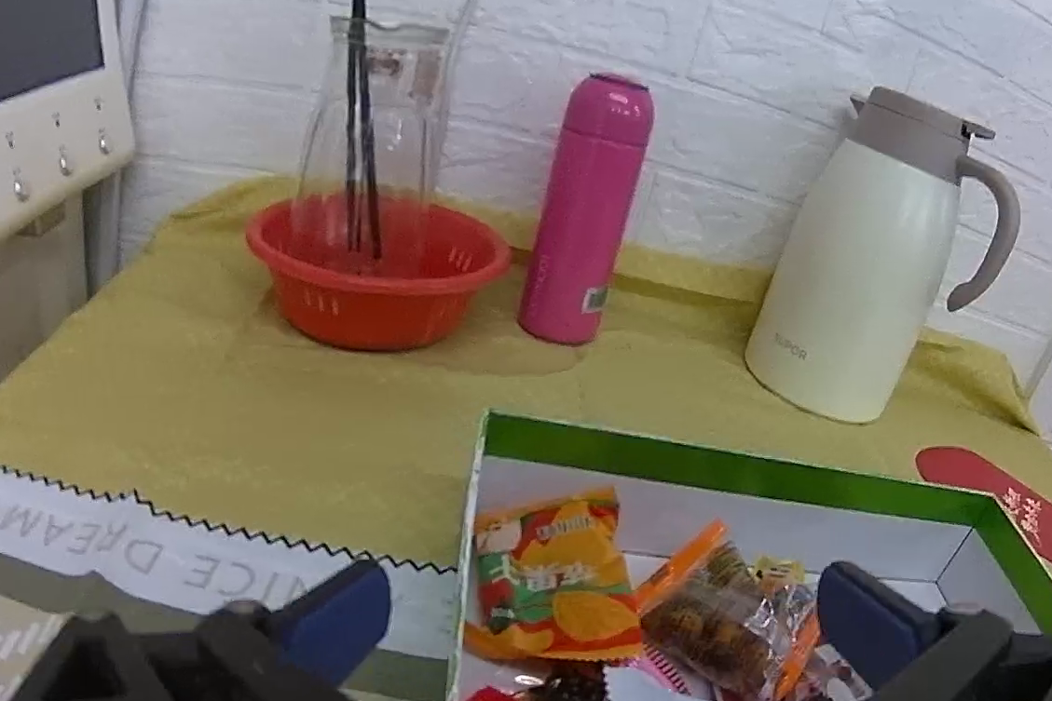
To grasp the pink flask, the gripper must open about 6.1cm.
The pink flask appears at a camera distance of 44.7cm.
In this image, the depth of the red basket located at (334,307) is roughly 40.2cm.
